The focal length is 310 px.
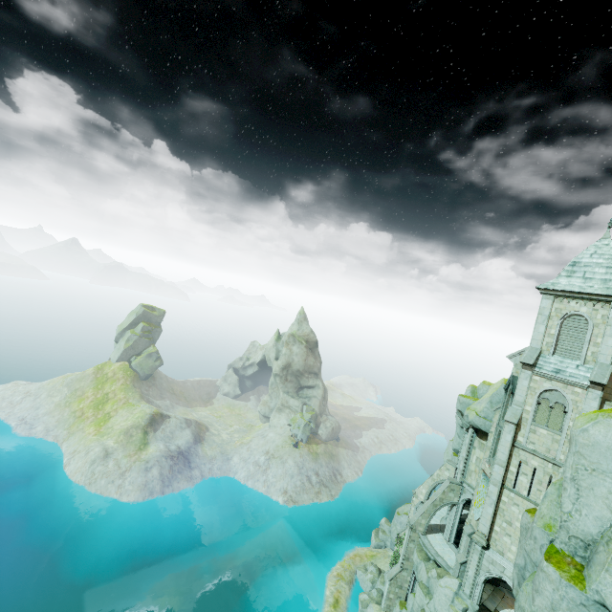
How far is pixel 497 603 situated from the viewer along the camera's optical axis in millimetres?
26688

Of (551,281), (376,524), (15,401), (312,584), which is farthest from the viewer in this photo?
(15,401)

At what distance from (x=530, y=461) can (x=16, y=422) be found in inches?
3306

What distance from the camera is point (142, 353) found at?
246ft

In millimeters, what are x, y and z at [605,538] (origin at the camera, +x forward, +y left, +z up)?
(7398, -7248, -5630)

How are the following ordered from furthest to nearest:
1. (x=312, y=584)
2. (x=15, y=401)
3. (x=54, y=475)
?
(x=15, y=401) → (x=54, y=475) → (x=312, y=584)

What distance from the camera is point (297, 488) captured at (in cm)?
5794

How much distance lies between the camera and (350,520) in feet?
192

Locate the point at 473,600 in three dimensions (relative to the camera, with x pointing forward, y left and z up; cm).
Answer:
(2464, -1351, -2368)

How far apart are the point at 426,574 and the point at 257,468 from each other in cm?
3779

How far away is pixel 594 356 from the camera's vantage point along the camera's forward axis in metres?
22.3

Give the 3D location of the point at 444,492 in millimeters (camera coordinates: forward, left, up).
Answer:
(33000, -14902, -20161)

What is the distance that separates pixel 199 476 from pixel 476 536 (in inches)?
1896

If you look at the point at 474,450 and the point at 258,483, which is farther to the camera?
the point at 258,483

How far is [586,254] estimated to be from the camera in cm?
2444

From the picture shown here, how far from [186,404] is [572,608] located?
271ft

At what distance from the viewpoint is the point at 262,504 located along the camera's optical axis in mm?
55281

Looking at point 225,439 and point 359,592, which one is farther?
point 225,439

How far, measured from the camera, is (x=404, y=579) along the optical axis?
110ft

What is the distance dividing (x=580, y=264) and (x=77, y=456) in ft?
241

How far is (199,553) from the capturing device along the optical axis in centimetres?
4638

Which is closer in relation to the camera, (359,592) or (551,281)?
(551,281)

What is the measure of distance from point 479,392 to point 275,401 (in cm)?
4971
